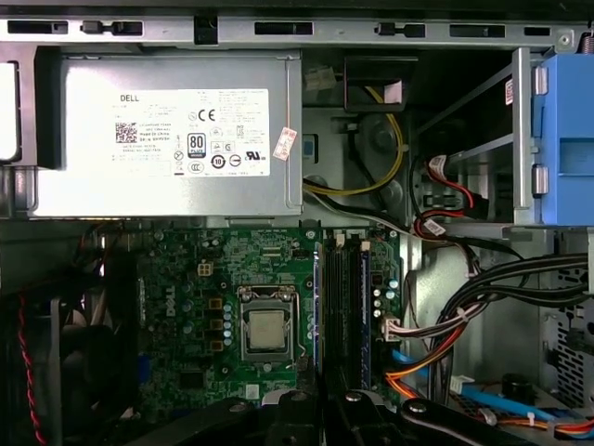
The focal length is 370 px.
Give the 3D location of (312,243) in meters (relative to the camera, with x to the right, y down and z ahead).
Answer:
(0.013, 0.015, 0.322)

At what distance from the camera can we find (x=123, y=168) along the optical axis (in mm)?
177

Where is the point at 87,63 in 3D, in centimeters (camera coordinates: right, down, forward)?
(-10.1, -7.9, 17.5)

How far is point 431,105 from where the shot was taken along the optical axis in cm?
32.0

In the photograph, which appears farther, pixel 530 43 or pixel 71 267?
pixel 71 267

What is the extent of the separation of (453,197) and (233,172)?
22.8cm

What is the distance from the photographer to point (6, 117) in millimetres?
163

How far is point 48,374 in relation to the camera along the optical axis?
0.176 meters

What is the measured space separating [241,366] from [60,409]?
0.532 ft

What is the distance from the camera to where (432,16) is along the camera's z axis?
0.558ft

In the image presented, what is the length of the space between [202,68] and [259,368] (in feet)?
0.812

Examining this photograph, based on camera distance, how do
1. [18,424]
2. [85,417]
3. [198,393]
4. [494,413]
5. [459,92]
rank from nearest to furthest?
[18,424] → [85,417] → [459,92] → [494,413] → [198,393]

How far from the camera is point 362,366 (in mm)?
310

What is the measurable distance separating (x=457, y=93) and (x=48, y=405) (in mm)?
302

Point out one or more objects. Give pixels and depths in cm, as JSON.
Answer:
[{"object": "grey power supply", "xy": [167, 139], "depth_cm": 17.7}, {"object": "processor socket", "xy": [267, 329], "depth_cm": 31.5}]

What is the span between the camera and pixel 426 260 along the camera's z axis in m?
0.341

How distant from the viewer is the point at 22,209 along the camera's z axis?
174 mm

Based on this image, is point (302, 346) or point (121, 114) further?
point (302, 346)
